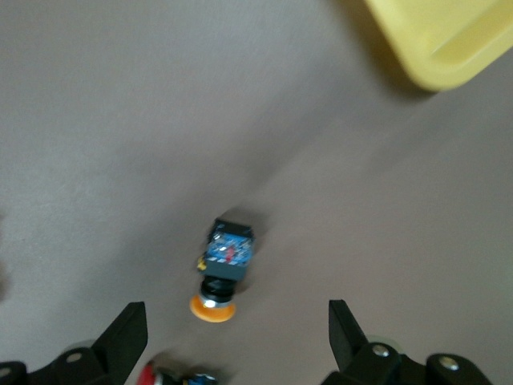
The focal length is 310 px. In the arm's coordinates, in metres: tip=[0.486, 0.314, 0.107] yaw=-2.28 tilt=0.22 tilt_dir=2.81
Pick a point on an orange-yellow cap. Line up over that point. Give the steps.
Orange-yellow cap: pixel (211, 314)
Where the gripper would land: (234, 236)
Error right in the image: about -0.022 m
Error up in the image: about -0.068 m
Image right, in the arm's axes = (cos(yaw), sin(yaw)) = (cos(-2.28), sin(-2.28)) = (-0.651, -0.759)
Image up, in the arm's axes = (-sin(yaw), cos(yaw)) = (0.759, -0.651)
Move = error right * image right + error up * image up = -0.022 * (-0.651, -0.759) + (-0.068) * (0.759, -0.651) = (-0.037, 0.061) m
Target = tip + move = (0.486, 0.314) + (-0.037, 0.061) = (0.449, 0.375) m
Distance to move = sqrt((-0.037)^2 + 0.061^2) = 0.071 m
Lined up before the move (within 0.02 m)? 0.071 >= 0.02, so no
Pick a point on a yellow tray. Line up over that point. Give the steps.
Yellow tray: pixel (444, 40)
Where the gripper would land: (234, 236)
Error right in the image: about 0.167 m
Error up in the image: about 0.145 m
Image right, in the arm's axes = (cos(yaw), sin(yaw)) = (cos(-2.28), sin(-2.28)) = (-0.651, -0.759)
Image up, in the arm's axes = (-sin(yaw), cos(yaw)) = (0.759, -0.651)
Move = error right * image right + error up * image up = 0.167 * (-0.651, -0.759) + 0.145 * (0.759, -0.651) = (0.001, -0.221) m
Target = tip + move = (0.486, 0.314) + (0.001, -0.221) = (0.487, 0.093) m
Distance to move = sqrt(0.001^2 + (-0.221)^2) = 0.221 m
Lined up before the move (within 0.02 m)? 0.221 >= 0.02, so no
